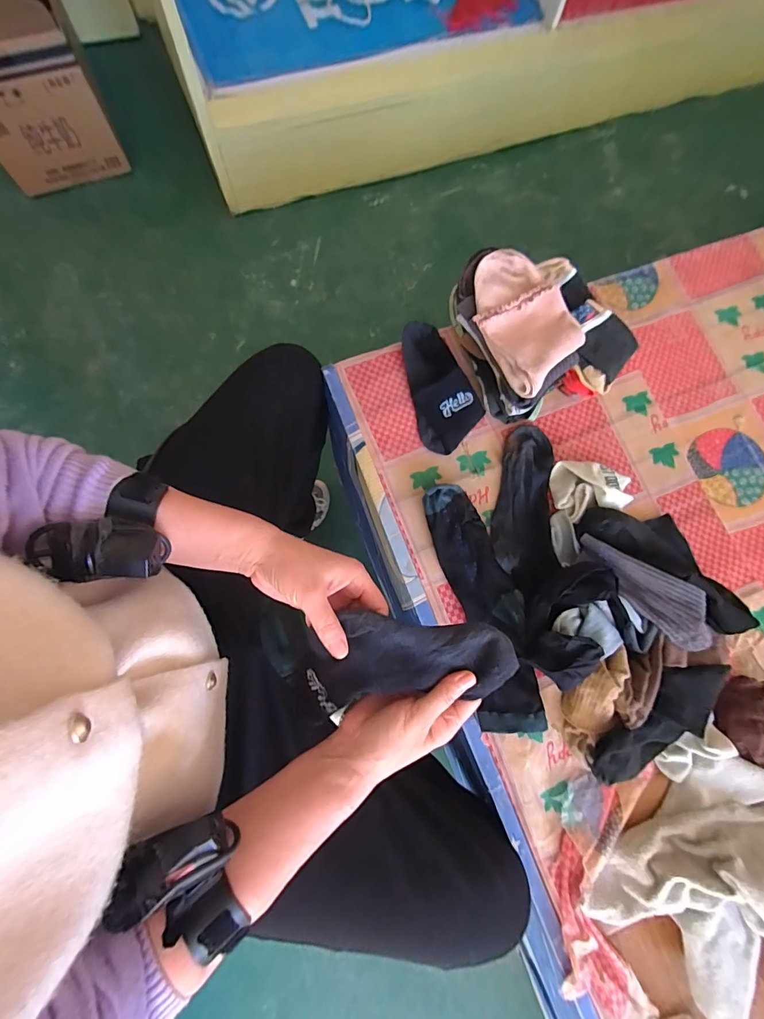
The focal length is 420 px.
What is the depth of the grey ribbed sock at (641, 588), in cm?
47.5
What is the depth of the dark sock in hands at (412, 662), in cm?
35.9
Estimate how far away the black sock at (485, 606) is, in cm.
49.7
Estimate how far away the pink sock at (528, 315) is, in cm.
48.2
